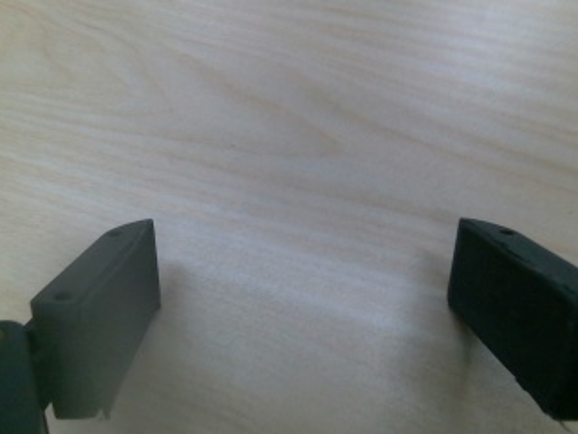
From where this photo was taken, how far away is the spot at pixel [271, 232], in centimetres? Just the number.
11.3
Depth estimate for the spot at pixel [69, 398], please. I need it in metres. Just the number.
0.062
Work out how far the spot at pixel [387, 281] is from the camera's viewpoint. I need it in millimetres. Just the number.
109
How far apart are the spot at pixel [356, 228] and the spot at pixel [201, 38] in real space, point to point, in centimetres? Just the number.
9.3
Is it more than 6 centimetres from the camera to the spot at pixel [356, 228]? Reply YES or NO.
YES
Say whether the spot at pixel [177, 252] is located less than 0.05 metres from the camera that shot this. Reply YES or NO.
NO
